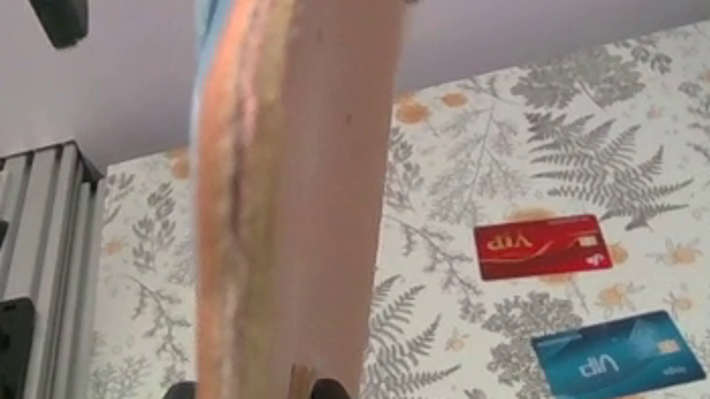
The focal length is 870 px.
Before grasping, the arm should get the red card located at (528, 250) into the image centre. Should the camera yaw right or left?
right

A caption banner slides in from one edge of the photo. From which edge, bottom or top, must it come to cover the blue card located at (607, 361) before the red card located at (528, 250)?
bottom

